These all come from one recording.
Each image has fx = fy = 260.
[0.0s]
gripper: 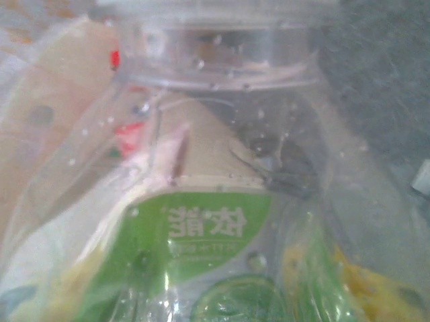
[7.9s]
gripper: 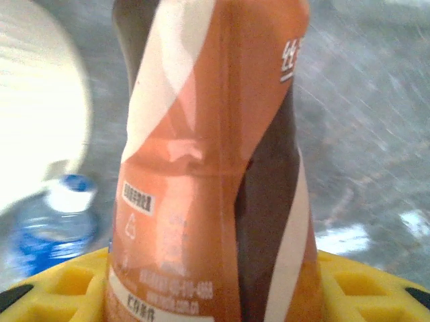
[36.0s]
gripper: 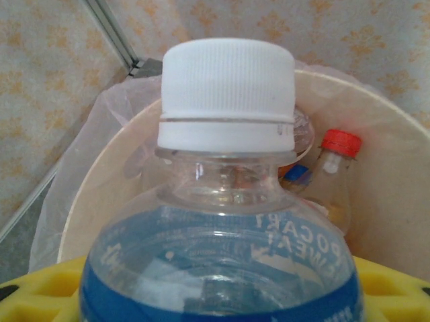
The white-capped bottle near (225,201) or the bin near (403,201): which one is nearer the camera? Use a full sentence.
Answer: From the camera's viewpoint, the closer of the white-capped bottle near (225,201) and the bin near (403,201) is the white-capped bottle.
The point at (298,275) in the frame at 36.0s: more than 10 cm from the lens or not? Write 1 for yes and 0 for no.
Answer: 0
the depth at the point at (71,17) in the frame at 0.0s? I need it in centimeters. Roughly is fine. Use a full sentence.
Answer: The estimated depth of the point at (71,17) in the frame at 0.0s from the camera is 53 cm.
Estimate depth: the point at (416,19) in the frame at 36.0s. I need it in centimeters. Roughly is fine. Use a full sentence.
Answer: The camera depth at the point at (416,19) in the frame at 36.0s is 33 cm.
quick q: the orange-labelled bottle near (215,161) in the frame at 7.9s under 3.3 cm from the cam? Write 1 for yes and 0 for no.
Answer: 0
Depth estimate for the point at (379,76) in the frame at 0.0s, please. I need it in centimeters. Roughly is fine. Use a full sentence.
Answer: The distance between the lens and the point at (379,76) in the frame at 0.0s is 40 cm.
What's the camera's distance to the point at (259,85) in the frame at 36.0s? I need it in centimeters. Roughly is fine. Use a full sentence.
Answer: Looking through the camera, the point at (259,85) in the frame at 36.0s is about 7 cm away.
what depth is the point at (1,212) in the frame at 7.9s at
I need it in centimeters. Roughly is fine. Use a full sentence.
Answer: From where the picture was taken, the point at (1,212) in the frame at 7.9s is about 23 cm away.
